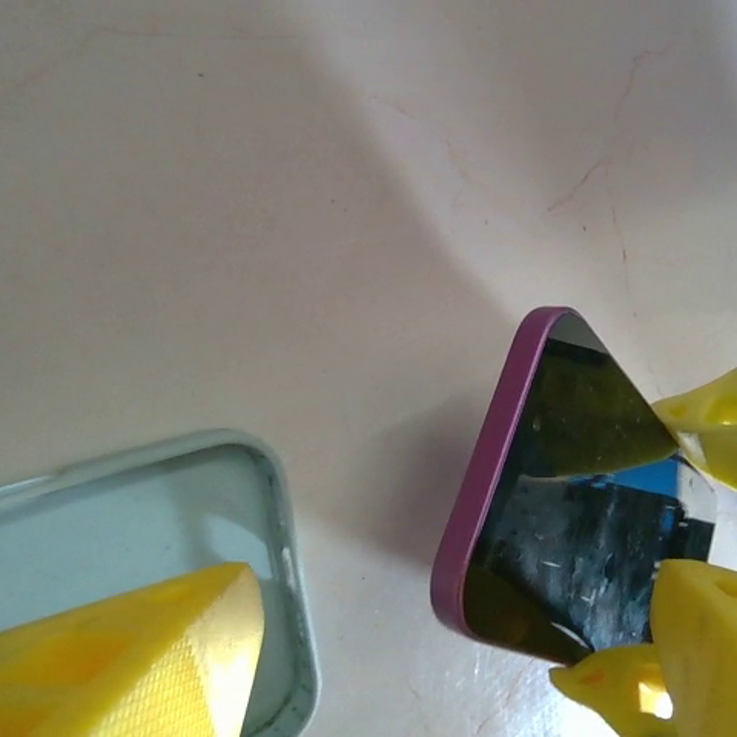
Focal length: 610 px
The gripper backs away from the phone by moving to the left.
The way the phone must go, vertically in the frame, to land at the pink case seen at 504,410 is up.
